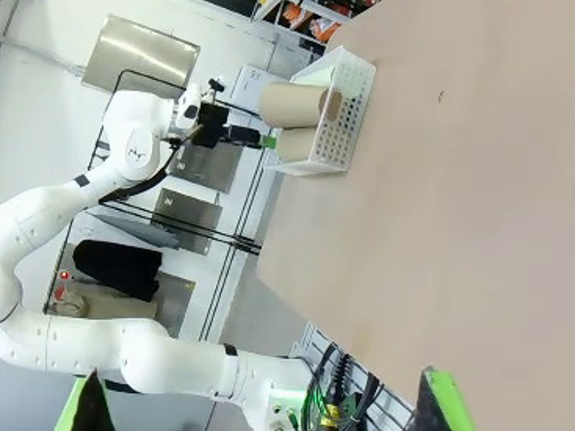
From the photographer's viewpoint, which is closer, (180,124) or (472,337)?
(472,337)

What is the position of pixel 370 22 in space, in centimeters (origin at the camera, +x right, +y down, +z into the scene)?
(15.9, -36.1, 102.2)

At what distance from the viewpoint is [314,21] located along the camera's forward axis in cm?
342.1

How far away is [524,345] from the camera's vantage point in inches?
17.53

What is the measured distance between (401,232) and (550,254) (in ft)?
0.867

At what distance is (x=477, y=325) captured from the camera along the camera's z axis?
511 millimetres

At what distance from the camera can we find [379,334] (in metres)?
0.672

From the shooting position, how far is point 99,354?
1.000 m

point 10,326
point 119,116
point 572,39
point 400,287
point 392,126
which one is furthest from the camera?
point 119,116

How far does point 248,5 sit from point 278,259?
3.506 meters

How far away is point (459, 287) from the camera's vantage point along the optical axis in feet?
1.833

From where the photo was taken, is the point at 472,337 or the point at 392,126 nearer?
the point at 472,337

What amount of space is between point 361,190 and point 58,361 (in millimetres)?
642

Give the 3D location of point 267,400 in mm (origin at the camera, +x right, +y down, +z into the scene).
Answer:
(-37, 355, 1052)

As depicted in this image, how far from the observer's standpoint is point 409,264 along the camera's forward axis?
2.174 ft

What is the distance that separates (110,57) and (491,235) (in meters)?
3.853

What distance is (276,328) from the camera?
10.985 feet

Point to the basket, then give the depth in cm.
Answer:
(332, 121), 92.9 cm
